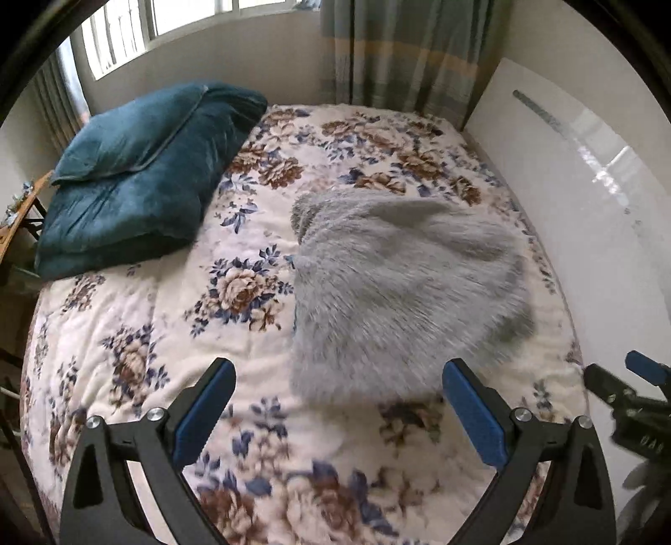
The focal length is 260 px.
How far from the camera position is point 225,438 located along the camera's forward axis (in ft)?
1.129

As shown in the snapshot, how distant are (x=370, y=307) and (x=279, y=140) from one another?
2.554 ft

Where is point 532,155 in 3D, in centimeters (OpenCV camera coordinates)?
(71.1, -49.3, 64.6)

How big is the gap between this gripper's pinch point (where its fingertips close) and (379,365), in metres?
0.099

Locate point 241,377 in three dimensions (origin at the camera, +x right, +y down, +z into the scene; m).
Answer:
(-0.172, 0.153, 0.399)

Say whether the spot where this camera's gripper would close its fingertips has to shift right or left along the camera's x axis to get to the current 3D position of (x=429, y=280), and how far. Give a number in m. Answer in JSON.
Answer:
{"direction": "right", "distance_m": 0.089}

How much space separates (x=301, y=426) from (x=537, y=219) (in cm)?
93.2

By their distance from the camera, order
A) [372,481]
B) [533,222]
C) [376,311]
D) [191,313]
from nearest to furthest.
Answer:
[376,311] < [372,481] < [191,313] < [533,222]

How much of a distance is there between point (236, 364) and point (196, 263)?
251mm

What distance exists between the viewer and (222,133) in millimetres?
635

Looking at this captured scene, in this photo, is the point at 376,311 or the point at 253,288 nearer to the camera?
the point at 376,311

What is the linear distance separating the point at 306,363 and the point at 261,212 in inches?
17.99

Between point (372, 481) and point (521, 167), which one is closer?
point (372, 481)

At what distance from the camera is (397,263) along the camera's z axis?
254 mm

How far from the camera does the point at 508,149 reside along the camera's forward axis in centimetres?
76.1

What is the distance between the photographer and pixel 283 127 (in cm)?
79.8

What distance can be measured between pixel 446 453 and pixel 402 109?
4.631 ft

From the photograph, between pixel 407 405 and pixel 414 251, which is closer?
pixel 414 251

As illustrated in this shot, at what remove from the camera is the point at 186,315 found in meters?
0.444

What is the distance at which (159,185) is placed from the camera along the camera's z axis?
0.459 meters

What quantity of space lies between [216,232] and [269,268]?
17.9cm

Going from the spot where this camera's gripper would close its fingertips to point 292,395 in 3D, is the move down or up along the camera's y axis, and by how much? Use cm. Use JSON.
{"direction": "down", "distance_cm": 14.2}

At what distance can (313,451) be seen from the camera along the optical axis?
1.142ft

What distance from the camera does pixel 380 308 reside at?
0.234m

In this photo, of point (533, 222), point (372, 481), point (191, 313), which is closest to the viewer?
point (372, 481)

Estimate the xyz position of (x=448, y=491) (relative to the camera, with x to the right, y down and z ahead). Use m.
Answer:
(0.186, 0.352, 0.305)

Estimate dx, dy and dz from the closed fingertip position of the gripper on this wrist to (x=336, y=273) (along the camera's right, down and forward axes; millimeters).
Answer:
(-4, -49, 116)
